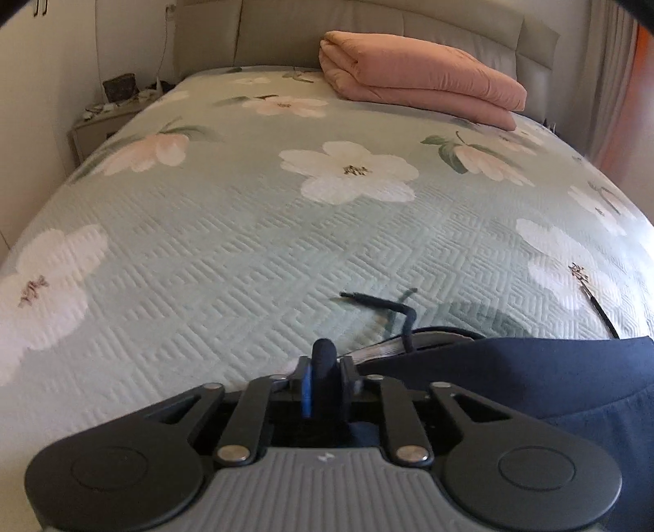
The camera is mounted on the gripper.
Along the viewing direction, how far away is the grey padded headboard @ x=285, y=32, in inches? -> Maybe 34.5 inches.
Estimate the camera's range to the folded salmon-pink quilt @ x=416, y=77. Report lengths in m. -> Its depth is about 0.667 metres.
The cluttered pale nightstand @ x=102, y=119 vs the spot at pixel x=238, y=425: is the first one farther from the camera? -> Yes
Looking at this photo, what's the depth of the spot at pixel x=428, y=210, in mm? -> It's about 341 millimetres away.
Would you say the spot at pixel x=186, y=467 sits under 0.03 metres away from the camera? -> No
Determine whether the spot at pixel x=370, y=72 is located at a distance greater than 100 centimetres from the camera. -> No
